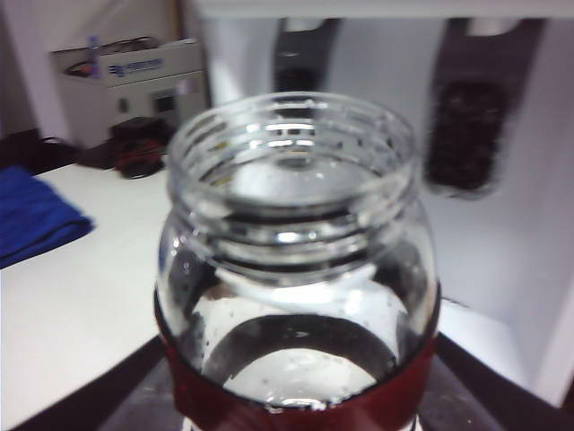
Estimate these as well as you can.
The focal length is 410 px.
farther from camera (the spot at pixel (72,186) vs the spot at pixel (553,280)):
the spot at pixel (72,186)
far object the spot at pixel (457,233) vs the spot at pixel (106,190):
the spot at pixel (106,190)
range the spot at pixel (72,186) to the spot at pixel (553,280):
58.8 centimeters
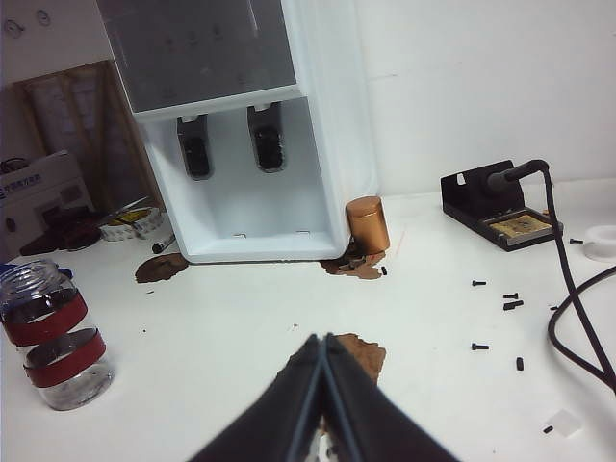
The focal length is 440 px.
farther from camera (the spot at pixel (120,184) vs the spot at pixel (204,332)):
the spot at pixel (120,184)
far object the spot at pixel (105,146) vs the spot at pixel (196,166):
the spot at pixel (105,146)
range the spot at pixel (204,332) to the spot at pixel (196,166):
21.8 centimeters
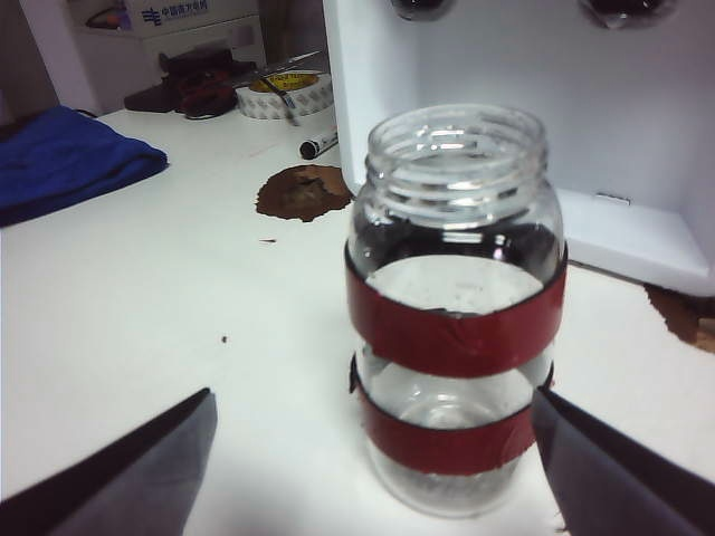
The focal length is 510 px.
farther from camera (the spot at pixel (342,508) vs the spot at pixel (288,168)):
the spot at pixel (288,168)
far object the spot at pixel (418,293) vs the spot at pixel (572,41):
the spot at pixel (572,41)
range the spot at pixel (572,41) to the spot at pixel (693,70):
6.2 centimeters
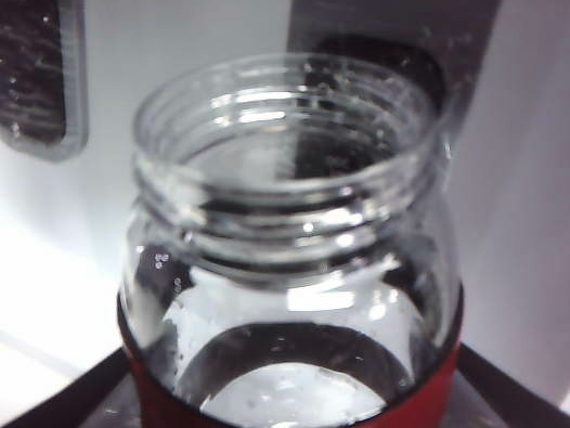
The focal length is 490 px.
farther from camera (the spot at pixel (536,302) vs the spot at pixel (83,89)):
the spot at pixel (83,89)
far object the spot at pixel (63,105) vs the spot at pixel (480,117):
the spot at pixel (63,105)
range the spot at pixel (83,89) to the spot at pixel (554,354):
15.2 centimeters
